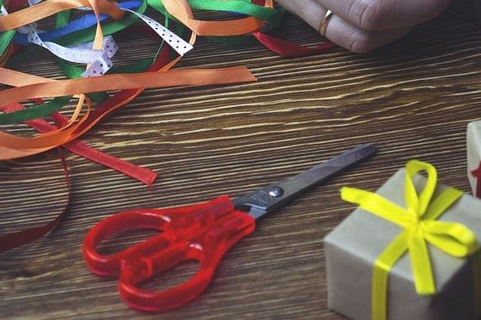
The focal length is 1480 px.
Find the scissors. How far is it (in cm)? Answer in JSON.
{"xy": [195, 235], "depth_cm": 56.2}
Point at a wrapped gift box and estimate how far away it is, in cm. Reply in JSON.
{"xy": [443, 266], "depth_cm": 51.7}
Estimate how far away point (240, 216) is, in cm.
56.8
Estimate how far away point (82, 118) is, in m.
0.624
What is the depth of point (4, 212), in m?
0.585
